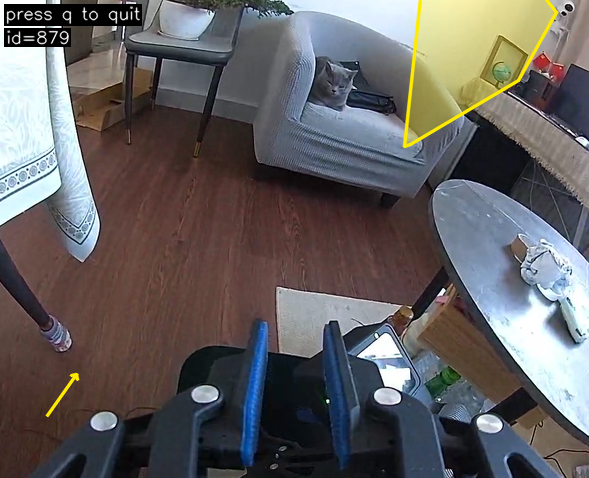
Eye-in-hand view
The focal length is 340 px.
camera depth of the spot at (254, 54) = 57.4 inches
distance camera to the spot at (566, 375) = 9.0 inches
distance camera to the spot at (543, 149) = 43.4 inches
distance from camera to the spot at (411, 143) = 46.6 inches
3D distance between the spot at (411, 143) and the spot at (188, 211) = 32.7 inches
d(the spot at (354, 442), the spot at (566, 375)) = 12.0 inches
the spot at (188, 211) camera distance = 41.3 inches
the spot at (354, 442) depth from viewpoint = 2.8 inches
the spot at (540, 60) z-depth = 55.5 inches
